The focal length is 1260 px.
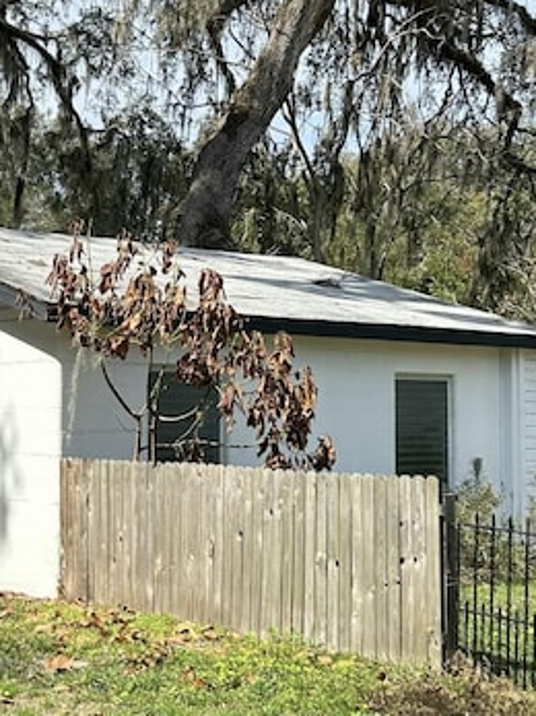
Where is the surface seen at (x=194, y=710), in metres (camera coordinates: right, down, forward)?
(-0.42, 2.00, 7.16)

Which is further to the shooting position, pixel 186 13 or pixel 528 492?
pixel 186 13

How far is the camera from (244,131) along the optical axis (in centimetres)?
1955

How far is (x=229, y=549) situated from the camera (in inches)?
371

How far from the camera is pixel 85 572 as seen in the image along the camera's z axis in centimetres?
1074

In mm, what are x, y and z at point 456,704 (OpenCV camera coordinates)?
(1074, 1989, 7358)

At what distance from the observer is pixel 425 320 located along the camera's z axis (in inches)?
576

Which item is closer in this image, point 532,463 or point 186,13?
point 532,463

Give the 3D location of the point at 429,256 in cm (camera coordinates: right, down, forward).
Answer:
(441, -278, 3518)

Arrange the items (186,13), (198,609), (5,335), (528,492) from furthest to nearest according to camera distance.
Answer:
(186,13) → (528,492) → (5,335) → (198,609)

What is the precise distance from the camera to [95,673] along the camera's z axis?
808cm

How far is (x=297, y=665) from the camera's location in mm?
8224

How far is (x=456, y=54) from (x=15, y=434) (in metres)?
11.7

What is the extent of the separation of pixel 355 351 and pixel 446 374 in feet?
4.84

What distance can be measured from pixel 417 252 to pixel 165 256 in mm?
20470

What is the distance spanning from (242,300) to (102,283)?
2.84 metres

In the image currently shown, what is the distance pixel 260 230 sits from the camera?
977 inches

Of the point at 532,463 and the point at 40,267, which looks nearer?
the point at 40,267

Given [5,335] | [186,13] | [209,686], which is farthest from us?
[186,13]

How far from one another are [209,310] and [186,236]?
949cm

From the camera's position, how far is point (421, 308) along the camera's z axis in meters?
15.9

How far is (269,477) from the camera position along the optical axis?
9.14m

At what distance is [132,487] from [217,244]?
32.8 ft
